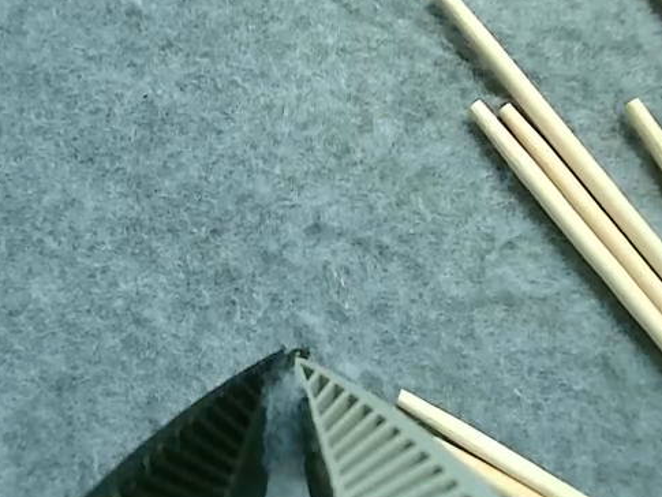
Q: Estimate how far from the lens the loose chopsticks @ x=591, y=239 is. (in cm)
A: 16.1 centimeters
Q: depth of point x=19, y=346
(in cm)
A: 16.6 centimeters
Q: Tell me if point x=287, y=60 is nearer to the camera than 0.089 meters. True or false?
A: false
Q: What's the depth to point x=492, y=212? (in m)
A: 0.168 meters
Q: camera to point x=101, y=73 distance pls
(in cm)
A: 17.9 centimeters
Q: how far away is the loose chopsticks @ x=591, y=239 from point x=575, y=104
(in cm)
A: 3.9 centimeters
